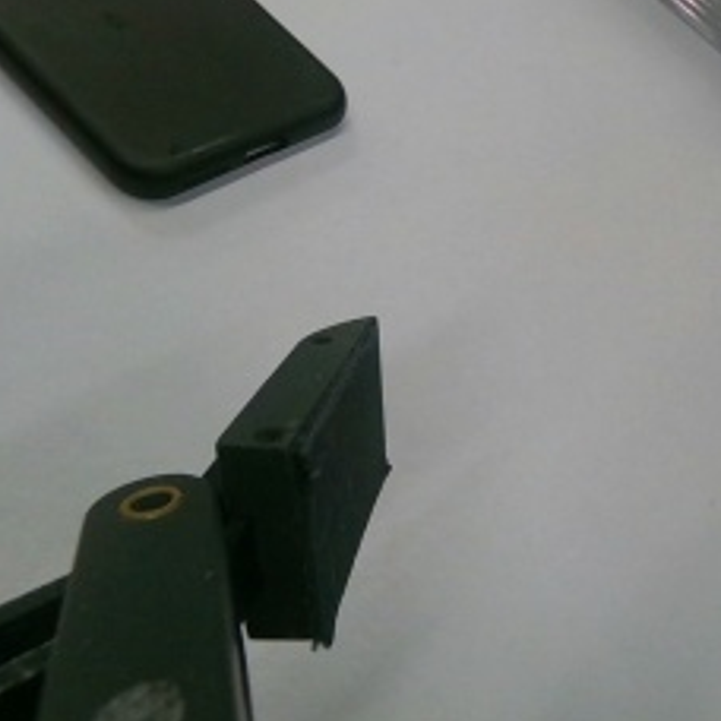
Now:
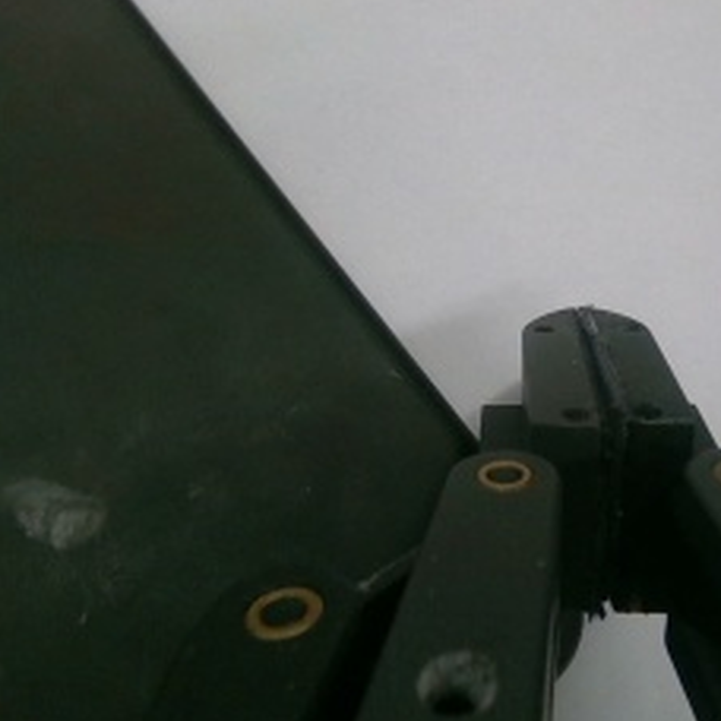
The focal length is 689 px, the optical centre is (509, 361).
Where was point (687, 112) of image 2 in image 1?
out of view
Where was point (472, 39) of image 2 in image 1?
out of view
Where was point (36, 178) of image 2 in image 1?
out of view
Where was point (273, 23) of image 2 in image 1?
out of view
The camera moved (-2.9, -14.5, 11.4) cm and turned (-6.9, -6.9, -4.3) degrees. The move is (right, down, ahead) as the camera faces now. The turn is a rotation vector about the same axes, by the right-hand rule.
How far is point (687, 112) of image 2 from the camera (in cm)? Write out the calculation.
In image 1: out of view, so can't triangulate
Depth by eye ~ 15.1 cm
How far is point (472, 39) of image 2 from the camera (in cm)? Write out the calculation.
In image 1: out of view, so can't triangulate
Depth by eye ~ 14.1 cm
